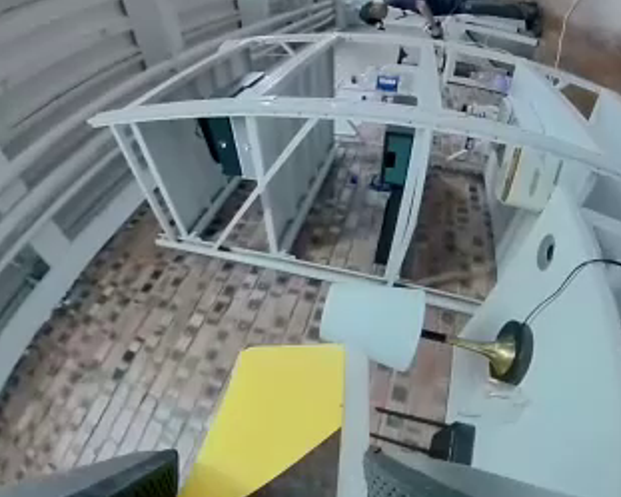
Is the point at (80,84) farther from the camera than the yellow-and-black card at (270,390)?
(1) Yes
(2) No
1
depth from camera for the point at (54,228)
(1) 1.49m
(2) 2.89m
(3) 0.39m
(4) 0.77m
1
Tell me the distance from the camera to the point at (196,136).
(1) 1.42m
(2) 2.99m
(3) 2.06m
1
What's the z-distance of the point at (300,384) from the camera?
(1) 0.11m
(2) 0.21m
(3) 0.38m
(4) 0.71m
1
depth of the point at (156,158)
(1) 1.68m
(2) 1.17m
2
